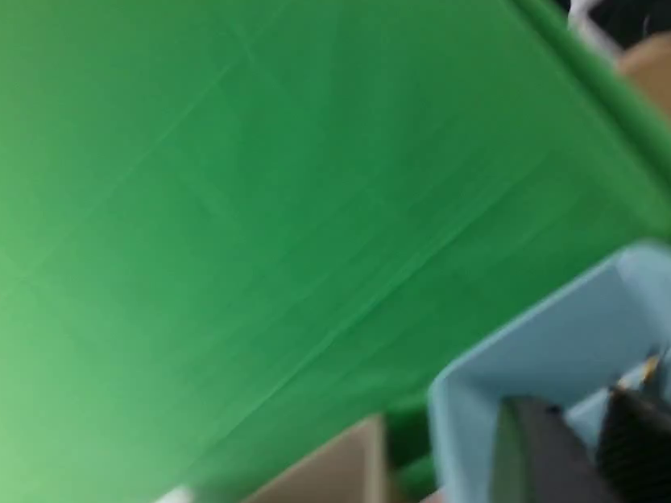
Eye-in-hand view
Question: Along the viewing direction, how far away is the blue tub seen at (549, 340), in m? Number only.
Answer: 0.655

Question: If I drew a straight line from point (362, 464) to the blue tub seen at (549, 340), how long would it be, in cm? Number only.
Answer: 21.1

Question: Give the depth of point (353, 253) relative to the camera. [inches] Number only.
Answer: 26.6

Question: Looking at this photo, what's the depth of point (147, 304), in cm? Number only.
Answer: 70.8

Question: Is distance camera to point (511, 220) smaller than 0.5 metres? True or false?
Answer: False

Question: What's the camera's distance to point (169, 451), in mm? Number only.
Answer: 737

